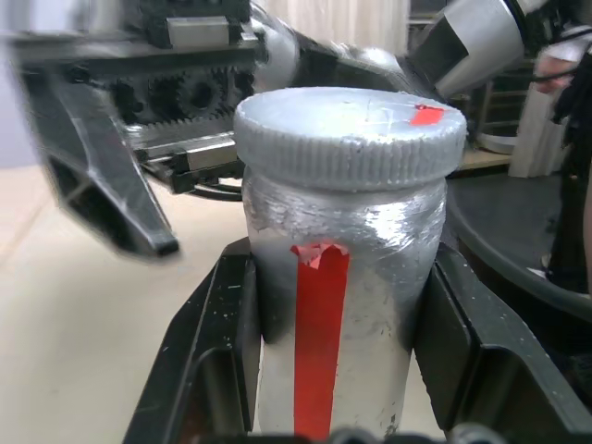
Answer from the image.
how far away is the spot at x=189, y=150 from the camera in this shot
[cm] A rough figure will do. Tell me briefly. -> The camera is 11cm from the spot at x=189, y=150.
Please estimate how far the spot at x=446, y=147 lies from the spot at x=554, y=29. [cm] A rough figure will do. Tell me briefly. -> About 27cm.
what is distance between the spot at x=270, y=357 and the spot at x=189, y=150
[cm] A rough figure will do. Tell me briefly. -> Just about 7cm.
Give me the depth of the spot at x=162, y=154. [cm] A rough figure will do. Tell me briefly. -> I'd estimate 11cm.
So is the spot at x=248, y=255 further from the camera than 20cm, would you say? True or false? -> false
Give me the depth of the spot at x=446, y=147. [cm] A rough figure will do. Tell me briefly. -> Roughly 6cm from the viewpoint.
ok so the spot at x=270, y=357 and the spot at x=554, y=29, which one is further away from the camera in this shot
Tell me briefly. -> The spot at x=554, y=29 is farther.
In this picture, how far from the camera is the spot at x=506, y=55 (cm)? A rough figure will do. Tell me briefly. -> 27cm from the camera.
